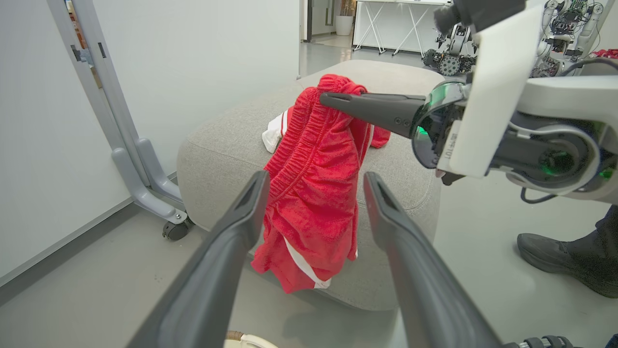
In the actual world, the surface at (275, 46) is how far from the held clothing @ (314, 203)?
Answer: Approximately 110.6 centimetres.
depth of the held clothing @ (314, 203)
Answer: Approximately 19.9 centimetres.
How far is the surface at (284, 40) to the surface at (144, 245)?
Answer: Approximately 105.3 centimetres.
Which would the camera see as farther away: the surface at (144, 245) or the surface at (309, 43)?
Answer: The surface at (309, 43).
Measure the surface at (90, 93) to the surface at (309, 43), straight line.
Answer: Approximately 406.3 centimetres.
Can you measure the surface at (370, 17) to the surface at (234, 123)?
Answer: Approximately 360.7 centimetres.
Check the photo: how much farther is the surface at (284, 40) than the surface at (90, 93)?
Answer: Approximately 62.8 centimetres.
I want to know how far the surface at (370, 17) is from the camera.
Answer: Approximately 331.9 centimetres.
